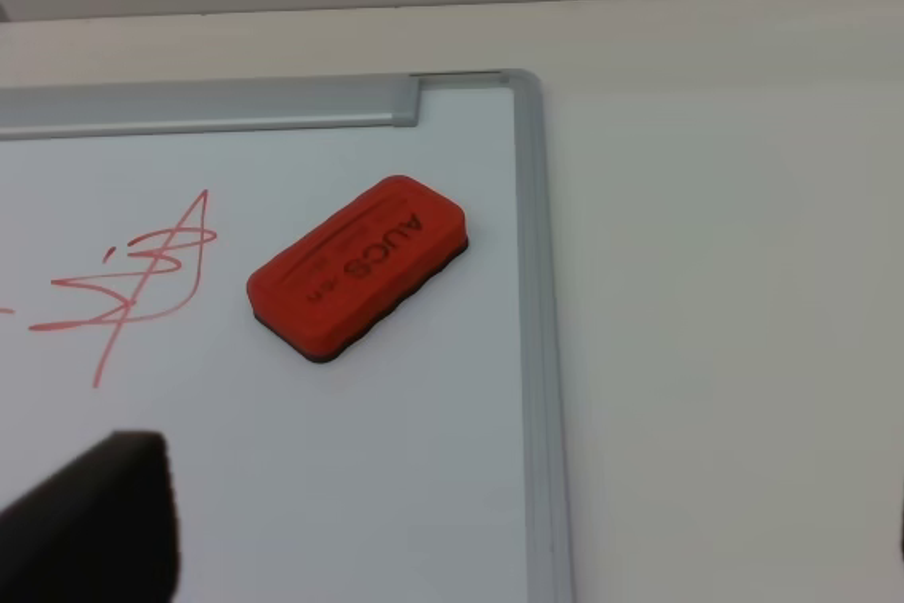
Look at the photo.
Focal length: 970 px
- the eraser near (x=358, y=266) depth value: 44 centimeters
